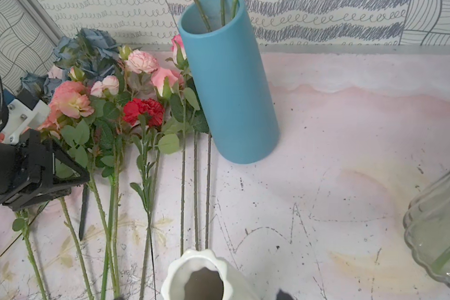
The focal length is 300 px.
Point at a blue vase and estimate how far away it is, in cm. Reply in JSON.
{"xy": [223, 53], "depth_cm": 29.8}
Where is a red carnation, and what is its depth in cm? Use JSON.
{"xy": [146, 106], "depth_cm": 49.4}
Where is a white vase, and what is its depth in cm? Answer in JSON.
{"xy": [196, 296], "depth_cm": 22.6}
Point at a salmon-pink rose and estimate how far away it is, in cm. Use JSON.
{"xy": [164, 77], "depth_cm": 53.1}
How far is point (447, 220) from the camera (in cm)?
25.0
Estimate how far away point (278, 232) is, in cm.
38.2
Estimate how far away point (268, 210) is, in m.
0.400
